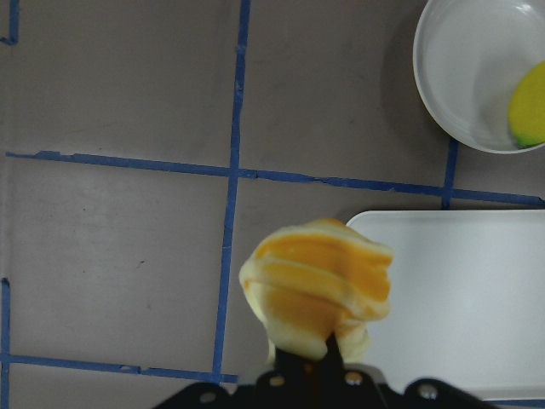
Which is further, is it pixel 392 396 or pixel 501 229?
pixel 501 229

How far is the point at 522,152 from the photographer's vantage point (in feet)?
1.409

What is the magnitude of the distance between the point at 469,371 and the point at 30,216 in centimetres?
52.4

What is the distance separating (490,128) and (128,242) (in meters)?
0.410

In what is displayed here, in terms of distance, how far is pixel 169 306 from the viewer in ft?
1.465

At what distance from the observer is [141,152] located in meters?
0.427

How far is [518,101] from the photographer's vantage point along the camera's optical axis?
39.9 centimetres

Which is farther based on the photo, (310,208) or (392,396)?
(310,208)

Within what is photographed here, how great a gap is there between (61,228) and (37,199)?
0.041 m

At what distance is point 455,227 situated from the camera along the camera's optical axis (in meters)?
0.436

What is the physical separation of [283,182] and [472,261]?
228mm

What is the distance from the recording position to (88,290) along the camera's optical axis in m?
0.444

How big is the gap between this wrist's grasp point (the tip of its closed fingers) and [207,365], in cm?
33.2

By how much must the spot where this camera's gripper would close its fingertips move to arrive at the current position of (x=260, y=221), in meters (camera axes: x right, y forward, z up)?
(-0.027, 0.277, 0.038)

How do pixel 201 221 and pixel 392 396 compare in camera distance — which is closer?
pixel 392 396

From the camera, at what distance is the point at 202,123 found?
425 millimetres

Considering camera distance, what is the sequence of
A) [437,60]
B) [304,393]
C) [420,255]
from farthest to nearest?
[420,255] > [437,60] > [304,393]

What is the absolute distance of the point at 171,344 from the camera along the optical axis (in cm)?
45.1

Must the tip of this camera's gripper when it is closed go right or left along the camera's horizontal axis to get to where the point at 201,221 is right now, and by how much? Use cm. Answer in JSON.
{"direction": "left", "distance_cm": 9.2}

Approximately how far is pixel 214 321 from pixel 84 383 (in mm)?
168

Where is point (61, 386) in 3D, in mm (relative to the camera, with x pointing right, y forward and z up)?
(-246, 456, -211)

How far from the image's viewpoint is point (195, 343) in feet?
1.481

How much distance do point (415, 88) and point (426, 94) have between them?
0.89 inches

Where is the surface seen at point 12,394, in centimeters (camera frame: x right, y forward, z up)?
(-30.5, 45.7, -22.1)

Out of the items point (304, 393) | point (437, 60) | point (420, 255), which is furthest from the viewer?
point (420, 255)

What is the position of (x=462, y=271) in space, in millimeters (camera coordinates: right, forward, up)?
(210, 442, -75)

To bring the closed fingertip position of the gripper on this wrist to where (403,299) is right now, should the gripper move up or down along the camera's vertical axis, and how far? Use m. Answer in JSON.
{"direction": "down", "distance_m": 0.049}
